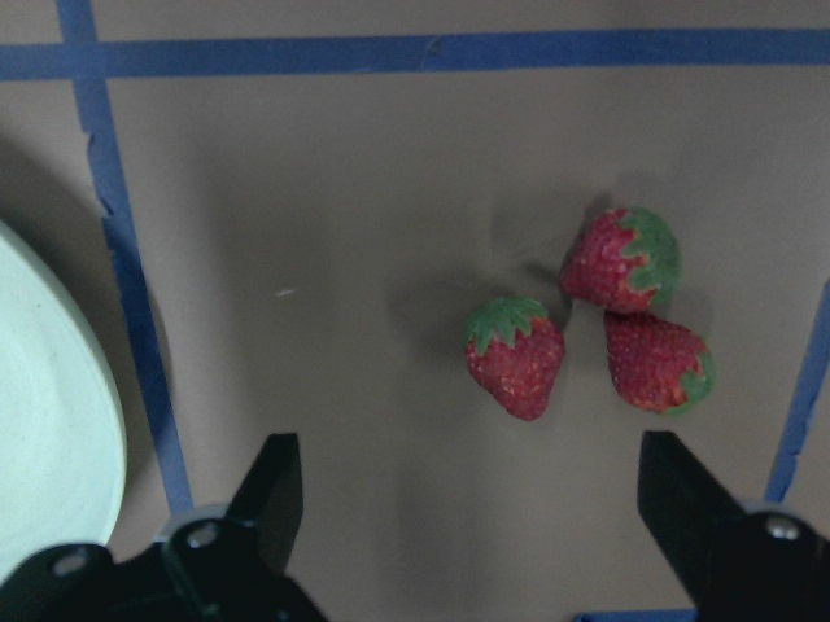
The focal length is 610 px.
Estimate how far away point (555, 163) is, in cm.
18.7
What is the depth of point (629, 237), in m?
0.17
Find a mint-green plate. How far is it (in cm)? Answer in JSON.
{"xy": [61, 424], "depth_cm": 20.9}
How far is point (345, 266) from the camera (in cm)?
19.9
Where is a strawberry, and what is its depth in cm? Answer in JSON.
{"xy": [514, 344], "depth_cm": 18.1}
